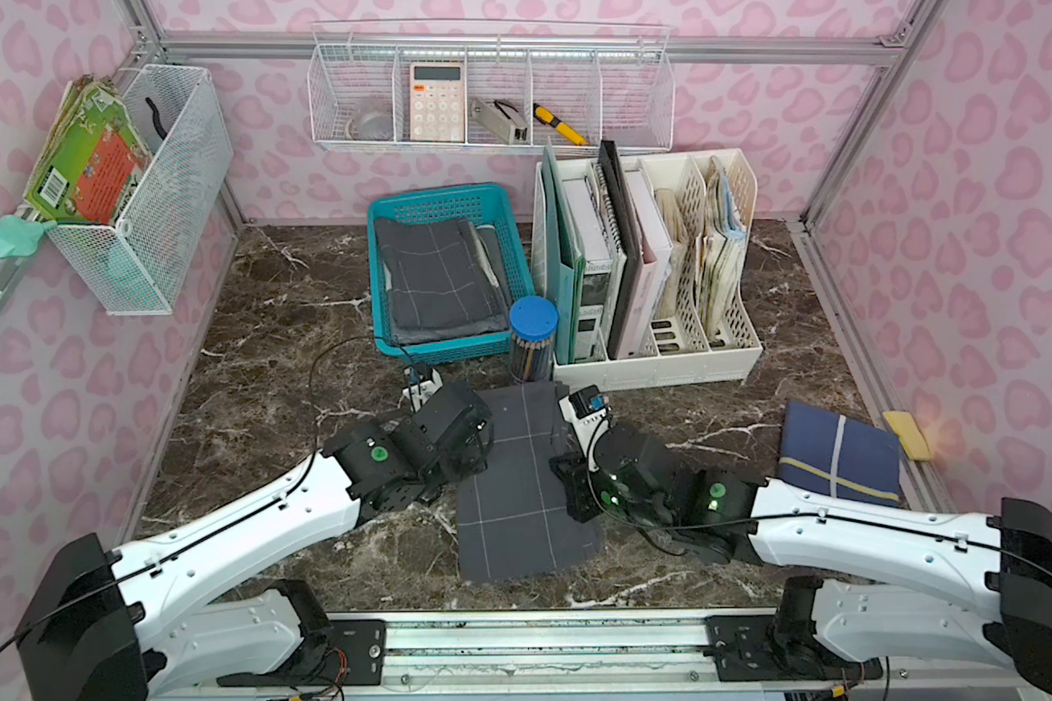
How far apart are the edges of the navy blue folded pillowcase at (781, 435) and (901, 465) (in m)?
0.169
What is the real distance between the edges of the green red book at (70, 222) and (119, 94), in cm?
17.0
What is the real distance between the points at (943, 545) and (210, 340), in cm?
103.5
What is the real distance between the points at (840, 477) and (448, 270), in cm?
69.0
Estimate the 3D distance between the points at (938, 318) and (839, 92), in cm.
41.6
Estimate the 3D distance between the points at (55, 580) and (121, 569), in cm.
4.7
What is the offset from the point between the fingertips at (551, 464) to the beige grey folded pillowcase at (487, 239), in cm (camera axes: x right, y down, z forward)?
-8.9, -31.8, 35.6
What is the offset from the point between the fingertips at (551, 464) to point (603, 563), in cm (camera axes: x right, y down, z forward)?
7.2, 14.0, 1.8
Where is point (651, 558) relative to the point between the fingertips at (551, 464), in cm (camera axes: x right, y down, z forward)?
13.8, 13.6, 2.2
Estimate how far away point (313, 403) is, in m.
0.980
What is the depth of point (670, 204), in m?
0.977
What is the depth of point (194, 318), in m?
1.129
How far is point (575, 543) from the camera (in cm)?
82.3
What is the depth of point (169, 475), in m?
0.904
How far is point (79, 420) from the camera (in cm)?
82.4
